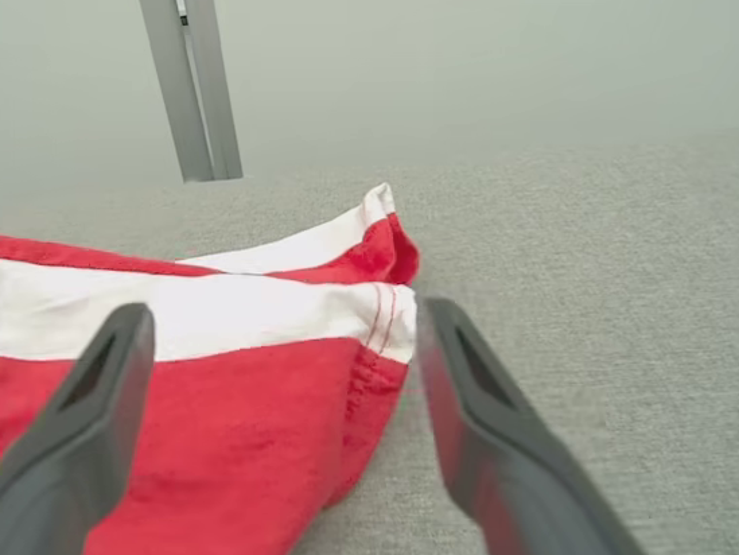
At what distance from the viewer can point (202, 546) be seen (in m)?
0.179

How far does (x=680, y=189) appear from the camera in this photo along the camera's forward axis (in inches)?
15.93

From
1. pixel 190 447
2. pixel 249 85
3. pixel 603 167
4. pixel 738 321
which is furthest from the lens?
pixel 249 85

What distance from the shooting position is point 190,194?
1.448ft

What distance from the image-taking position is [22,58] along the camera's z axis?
0.690m

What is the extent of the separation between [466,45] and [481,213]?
387 millimetres

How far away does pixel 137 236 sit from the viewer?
15.16 inches

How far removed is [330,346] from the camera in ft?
0.730

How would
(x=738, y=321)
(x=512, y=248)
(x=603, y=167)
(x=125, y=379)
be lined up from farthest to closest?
(x=603, y=167)
(x=512, y=248)
(x=738, y=321)
(x=125, y=379)

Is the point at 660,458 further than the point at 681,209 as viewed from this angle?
No

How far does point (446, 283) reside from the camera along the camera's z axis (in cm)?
32.5

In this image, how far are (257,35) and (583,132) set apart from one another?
36.9cm

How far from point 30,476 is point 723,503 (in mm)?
220

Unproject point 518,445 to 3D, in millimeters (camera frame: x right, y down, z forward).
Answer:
(18, 20, 84)

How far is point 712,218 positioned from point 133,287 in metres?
0.296

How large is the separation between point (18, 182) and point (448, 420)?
2.685ft

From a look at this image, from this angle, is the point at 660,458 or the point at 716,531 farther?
the point at 660,458

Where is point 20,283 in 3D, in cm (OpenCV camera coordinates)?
(-11.4, 0.2, 20.6)

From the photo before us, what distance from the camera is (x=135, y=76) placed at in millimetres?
711

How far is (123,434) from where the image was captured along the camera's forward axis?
0.086m

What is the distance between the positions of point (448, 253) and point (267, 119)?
17.81 inches

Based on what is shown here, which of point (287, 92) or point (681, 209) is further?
point (287, 92)

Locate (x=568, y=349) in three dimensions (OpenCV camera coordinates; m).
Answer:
(0.079, 0.029, 0.285)
